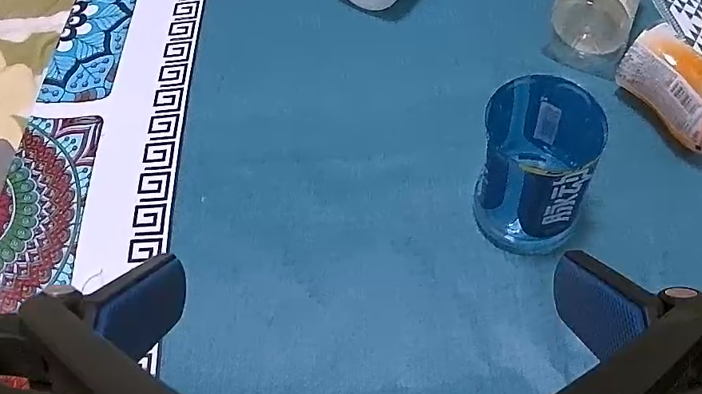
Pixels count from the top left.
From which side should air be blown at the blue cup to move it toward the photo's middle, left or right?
right
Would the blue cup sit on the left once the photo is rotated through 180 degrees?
yes
